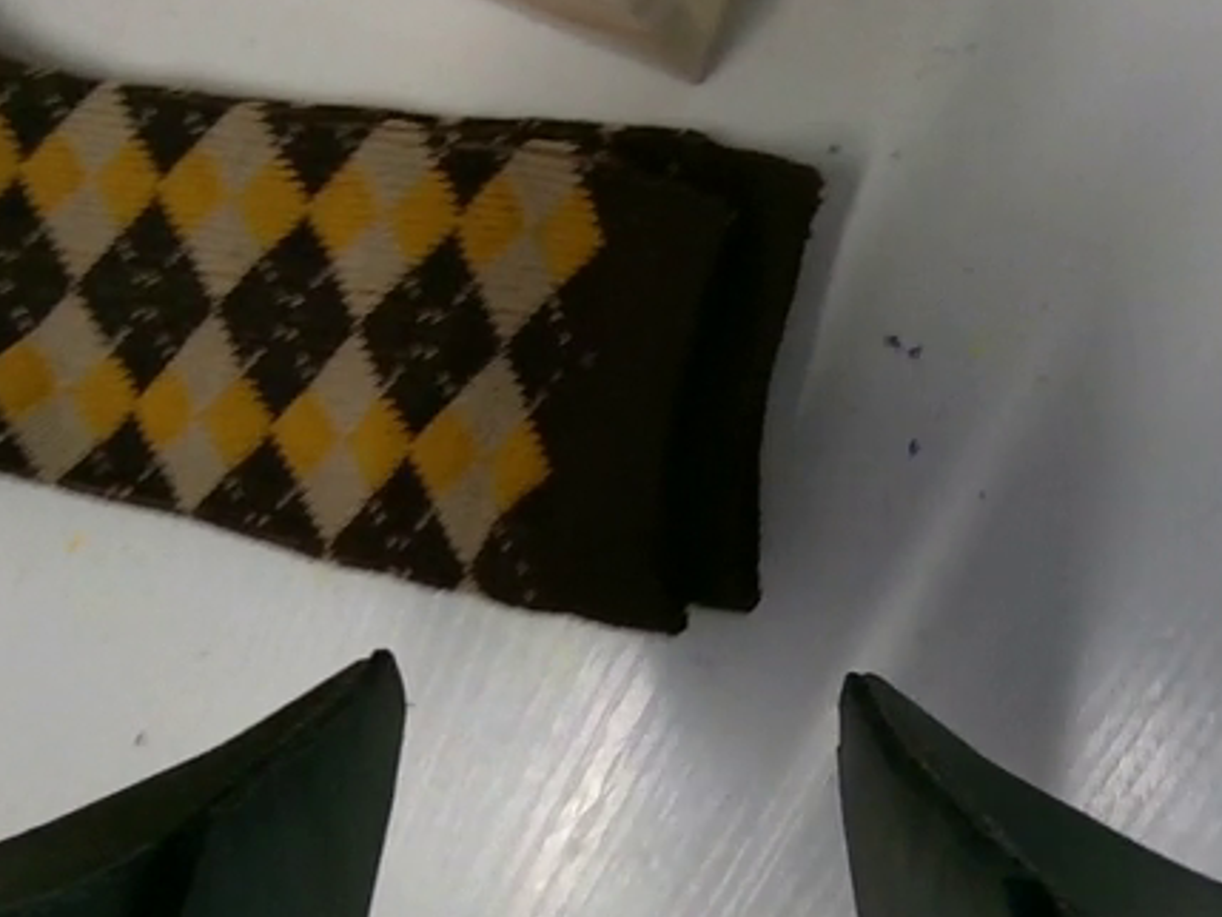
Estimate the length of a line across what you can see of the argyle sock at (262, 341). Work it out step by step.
Actual size ≈ 7.7 cm
Edges: (228, 529), (306, 106)
Size in the image = √((306 − 228)² + (529 − 106)²) = 430 px
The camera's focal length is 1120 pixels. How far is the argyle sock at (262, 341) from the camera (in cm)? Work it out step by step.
Depth = focal length × actual size / size in the image = 1120 × 7.7 / 430 = 20.1 cm
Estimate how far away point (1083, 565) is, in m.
0.17
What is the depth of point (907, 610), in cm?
18.2
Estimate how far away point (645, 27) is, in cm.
15.3
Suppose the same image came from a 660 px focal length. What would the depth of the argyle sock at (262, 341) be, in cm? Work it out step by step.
Depth = focal length × actual size / size in the image = 660 × 7.7 / 430 = 11.8 cm
